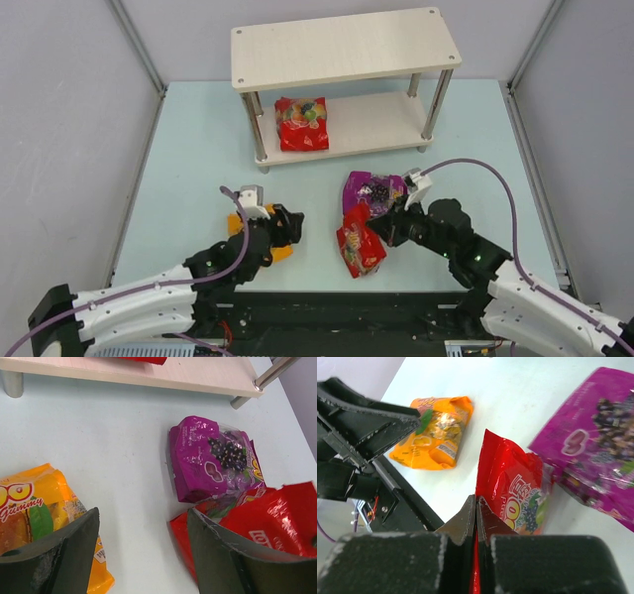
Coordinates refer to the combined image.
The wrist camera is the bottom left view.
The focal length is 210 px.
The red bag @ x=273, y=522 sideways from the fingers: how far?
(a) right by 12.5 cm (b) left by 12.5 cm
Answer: (a)
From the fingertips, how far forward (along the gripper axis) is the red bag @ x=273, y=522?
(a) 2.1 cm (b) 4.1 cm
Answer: (a)
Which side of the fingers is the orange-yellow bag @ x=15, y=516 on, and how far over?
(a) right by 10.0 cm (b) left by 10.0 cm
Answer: (b)
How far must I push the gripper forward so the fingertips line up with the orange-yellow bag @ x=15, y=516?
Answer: 0.7 cm
